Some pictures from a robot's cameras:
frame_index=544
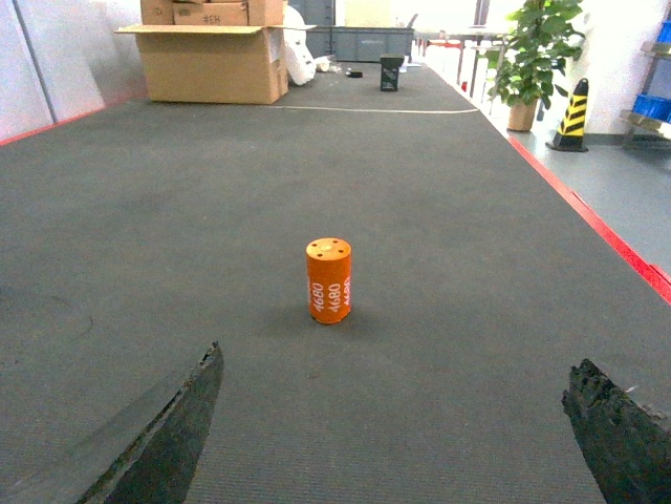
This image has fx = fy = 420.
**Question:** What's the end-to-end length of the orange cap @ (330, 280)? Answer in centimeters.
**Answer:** 9.1

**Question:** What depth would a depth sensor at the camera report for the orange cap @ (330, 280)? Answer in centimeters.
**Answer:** 41.5

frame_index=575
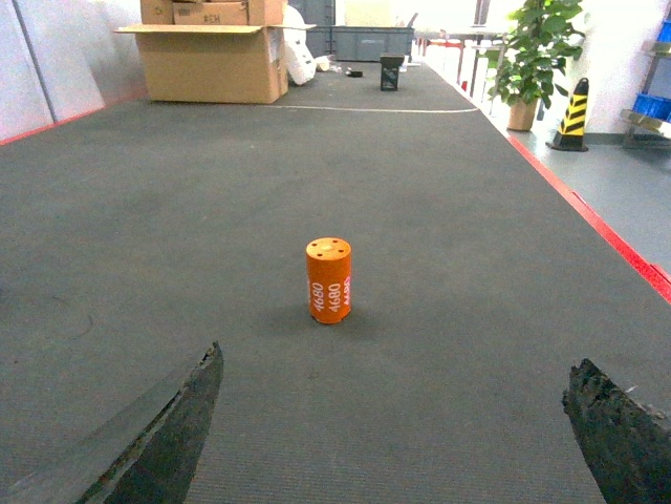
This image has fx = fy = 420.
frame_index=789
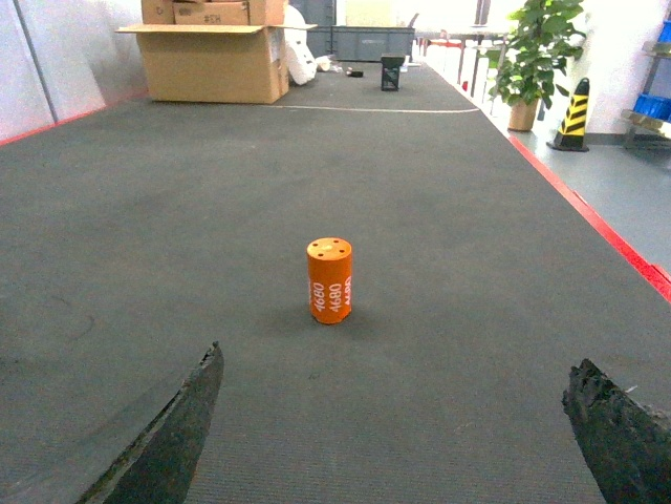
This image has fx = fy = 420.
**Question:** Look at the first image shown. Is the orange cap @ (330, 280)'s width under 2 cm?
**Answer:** no

